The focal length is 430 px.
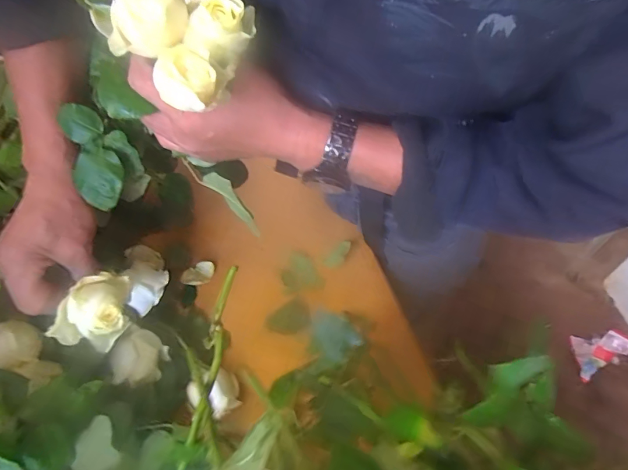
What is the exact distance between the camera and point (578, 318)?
1250 millimetres

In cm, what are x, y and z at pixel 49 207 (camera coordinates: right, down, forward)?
(-22.4, -2.5, 37.5)

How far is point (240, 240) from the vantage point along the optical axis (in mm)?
562

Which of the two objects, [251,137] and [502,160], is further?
[251,137]

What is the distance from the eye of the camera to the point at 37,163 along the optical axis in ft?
1.255

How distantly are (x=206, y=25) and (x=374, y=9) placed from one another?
0.377 ft

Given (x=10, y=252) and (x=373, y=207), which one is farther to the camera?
(x=373, y=207)

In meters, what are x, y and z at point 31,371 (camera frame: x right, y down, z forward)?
(-0.259, 0.125, 0.415)

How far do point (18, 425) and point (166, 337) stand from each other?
0.468ft

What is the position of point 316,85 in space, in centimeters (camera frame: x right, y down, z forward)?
(0.3, -11.8, 33.0)

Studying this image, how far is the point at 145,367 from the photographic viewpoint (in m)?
0.451

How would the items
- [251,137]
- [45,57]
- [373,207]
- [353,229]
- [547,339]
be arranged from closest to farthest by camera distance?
[251,137] < [45,57] < [373,207] < [353,229] < [547,339]

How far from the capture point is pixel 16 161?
0.416 metres

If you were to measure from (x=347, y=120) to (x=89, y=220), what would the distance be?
25.0cm

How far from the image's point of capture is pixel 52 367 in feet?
1.366

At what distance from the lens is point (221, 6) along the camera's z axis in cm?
25.6

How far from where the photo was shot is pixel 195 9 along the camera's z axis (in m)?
0.266

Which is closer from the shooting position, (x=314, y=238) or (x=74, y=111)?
(x=74, y=111)

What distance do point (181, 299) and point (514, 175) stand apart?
397mm

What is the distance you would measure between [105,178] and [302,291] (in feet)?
0.847

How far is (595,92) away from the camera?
0.703 feet

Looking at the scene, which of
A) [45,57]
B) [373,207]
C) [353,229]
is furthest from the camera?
[353,229]
